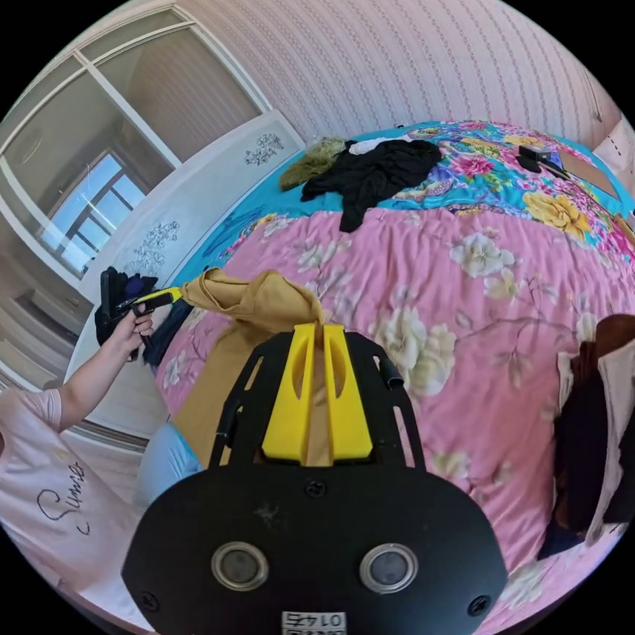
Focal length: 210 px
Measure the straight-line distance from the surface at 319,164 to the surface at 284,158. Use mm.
644 millimeters or so.
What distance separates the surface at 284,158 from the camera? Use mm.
It's roughly 1291 millimeters from the lens.
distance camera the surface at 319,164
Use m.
Somewhere near 0.880 meters.
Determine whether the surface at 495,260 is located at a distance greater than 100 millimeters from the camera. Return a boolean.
true
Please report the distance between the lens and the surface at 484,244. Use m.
Roughly 0.303 meters from the viewpoint.
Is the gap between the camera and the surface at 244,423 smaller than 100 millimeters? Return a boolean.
true
